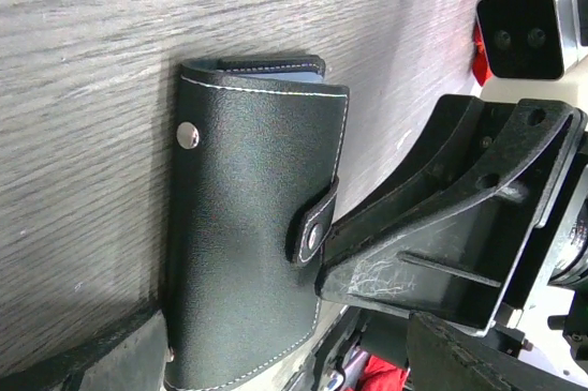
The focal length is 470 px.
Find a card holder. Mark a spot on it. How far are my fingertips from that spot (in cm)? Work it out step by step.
Where the fingertips would meet: pixel (285, 315), depth: about 14.9 cm
Card holder: pixel (251, 214), depth: about 14.2 cm
Ahead = object depth - fingertip depth = 14.2 - 14.9 = -0.7 cm
Right of the fingertips: about -1.0 cm
Down from the fingertips: about -3.2 cm
Straight-line distance = sqrt(ahead^2 + right^2 + down^2) = sqrt((-0.7)^2 + (-1.0)^2 + (-3.2)^2) = 3.4 cm
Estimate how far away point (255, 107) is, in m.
0.124
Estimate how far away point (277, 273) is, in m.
0.166
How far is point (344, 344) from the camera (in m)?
0.434
